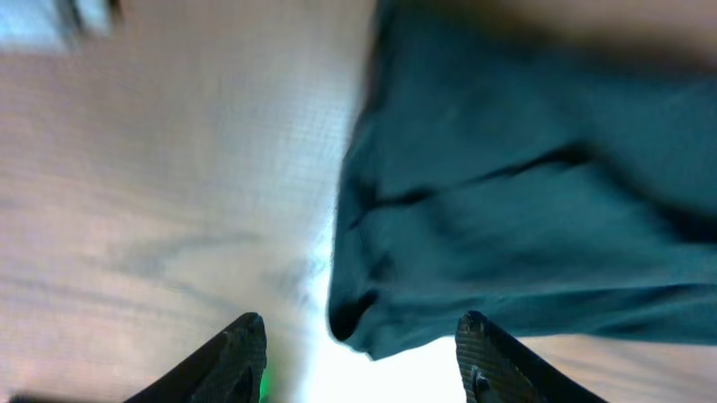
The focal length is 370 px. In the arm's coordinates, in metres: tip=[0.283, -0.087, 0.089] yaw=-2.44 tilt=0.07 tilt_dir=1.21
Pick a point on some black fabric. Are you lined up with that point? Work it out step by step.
Black fabric: pixel (529, 191)
Where the gripper would land: (372, 175)
Gap right in the picture ≈ 0.078 m
Gap up in the picture ≈ -0.005 m
Picture right, in the arm's axes = (cos(yaw), sin(yaw)) = (cos(-2.44), sin(-2.44)) = (-0.764, -0.645)
Picture up, in the arm's axes = (-sin(yaw), cos(yaw)) = (0.645, -0.764)
Move = gap right · picture right + gap up · picture up = 0.078 · (-0.764, -0.645) + (-0.005) · (0.645, -0.764) = (-0.063, -0.046) m
New position = tip + move = (0.283, -0.087) + (-0.063, -0.046) = (0.220, -0.133) m
Distance to move = √((-0.063)² + (-0.046)²) = 0.078 m
Lined up (within 0.02 m)? 0.078 ≥ 0.02, so no
